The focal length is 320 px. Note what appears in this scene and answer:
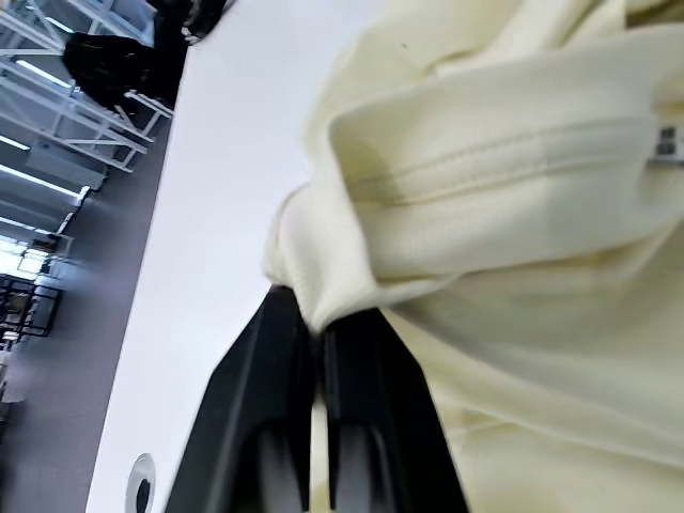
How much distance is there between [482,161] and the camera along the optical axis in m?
0.07

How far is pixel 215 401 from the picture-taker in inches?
2.38

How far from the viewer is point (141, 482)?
12.46 inches

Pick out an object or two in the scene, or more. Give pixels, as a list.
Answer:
- cloth (353, 266)

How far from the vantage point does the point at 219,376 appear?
6.2cm

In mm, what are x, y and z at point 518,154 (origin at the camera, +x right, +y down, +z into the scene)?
(36, -24, 67)

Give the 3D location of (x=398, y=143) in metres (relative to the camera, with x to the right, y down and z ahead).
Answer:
(0.013, -0.030, 0.076)

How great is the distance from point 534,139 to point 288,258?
0.188 feet

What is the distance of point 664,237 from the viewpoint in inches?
3.50

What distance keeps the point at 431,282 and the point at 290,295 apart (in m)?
0.03

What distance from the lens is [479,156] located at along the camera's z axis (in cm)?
6.8

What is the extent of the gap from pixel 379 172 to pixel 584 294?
6.9 centimetres

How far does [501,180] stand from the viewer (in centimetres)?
6.8

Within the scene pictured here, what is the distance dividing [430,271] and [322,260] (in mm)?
24

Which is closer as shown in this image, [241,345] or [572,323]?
[241,345]

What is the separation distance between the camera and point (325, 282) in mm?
68
